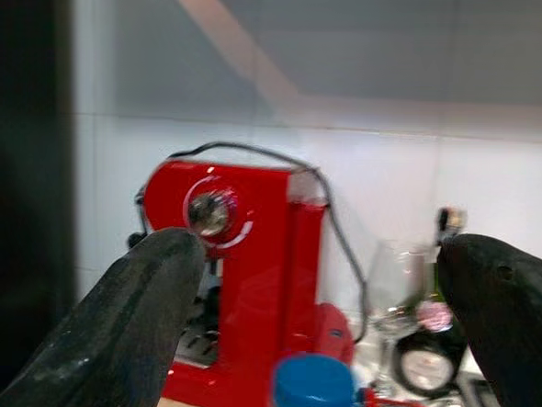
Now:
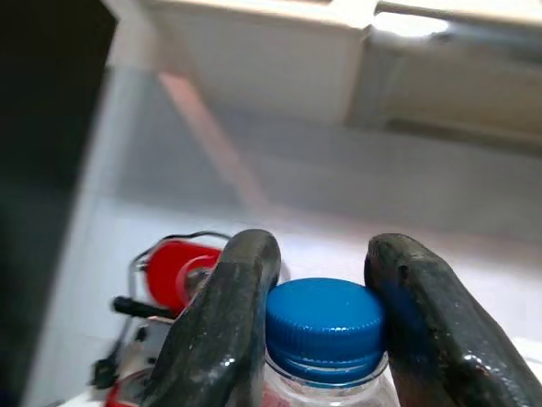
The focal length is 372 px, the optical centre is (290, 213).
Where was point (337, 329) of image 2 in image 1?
moved
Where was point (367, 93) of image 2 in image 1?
out of view
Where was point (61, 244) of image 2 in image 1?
[67, 179]
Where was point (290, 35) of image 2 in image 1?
out of view
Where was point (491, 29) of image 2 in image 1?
out of view
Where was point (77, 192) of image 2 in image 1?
[70, 115]
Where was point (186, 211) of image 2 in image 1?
[197, 120]
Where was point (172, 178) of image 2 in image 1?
[173, 80]
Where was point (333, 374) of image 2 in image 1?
moved
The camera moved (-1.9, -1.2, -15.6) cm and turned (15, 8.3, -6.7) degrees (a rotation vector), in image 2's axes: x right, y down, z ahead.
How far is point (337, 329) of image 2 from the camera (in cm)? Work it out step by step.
Same point in image 1: it moved, so can't triangulate
Depth ≈ 7.1 cm
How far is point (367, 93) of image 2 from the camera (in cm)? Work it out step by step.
Same point in image 1: out of view, so can't triangulate
Depth ≈ 57.3 cm
